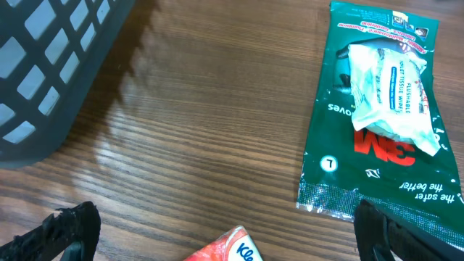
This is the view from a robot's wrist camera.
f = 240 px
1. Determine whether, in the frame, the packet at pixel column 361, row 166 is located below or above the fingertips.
above
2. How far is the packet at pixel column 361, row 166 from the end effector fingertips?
17.0 cm
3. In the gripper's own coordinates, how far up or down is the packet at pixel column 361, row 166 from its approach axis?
5.2 cm down
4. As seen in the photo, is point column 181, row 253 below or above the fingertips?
below
